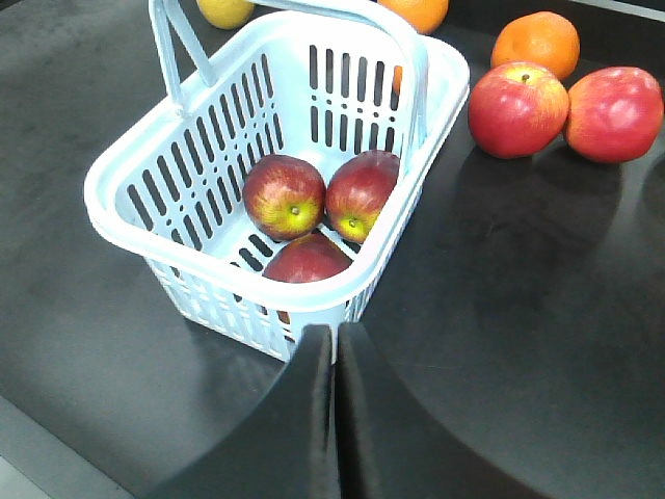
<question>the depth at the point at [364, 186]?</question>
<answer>~41.6 cm</answer>
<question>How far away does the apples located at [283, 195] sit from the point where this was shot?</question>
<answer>~41.0 cm</answer>
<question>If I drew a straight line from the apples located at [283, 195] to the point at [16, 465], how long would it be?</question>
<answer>~25.3 cm</answer>
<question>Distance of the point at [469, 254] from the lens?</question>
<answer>~44.8 cm</answer>
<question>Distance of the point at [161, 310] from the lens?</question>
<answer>~41.6 cm</answer>
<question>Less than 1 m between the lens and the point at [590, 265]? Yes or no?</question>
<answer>yes</answer>
